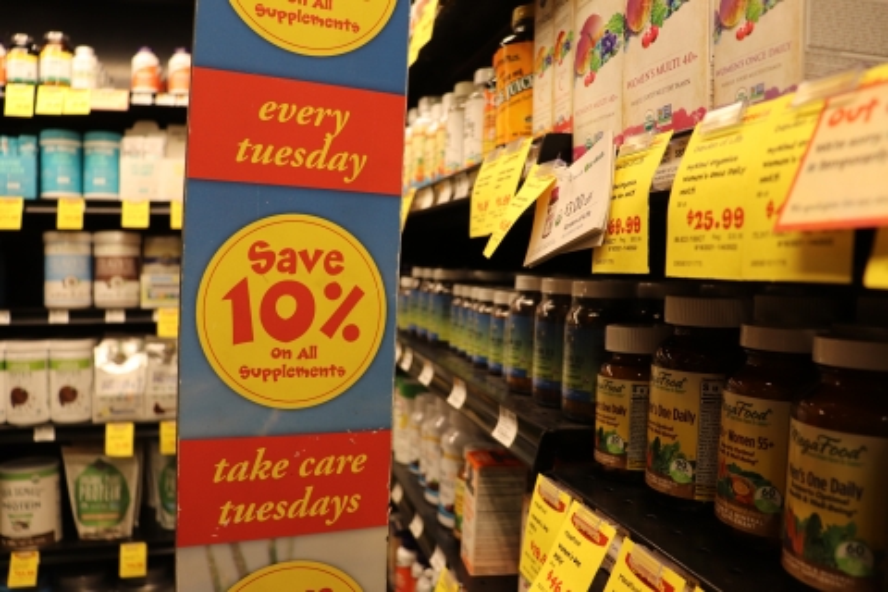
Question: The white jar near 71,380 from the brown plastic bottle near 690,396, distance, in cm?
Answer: 123.4 cm

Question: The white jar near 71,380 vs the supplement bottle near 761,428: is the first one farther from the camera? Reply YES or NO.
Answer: YES

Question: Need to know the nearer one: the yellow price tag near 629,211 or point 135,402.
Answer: the yellow price tag near 629,211

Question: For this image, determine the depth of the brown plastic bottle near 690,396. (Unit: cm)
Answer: 65.2 cm

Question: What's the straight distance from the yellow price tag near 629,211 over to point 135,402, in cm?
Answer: 123.0 cm

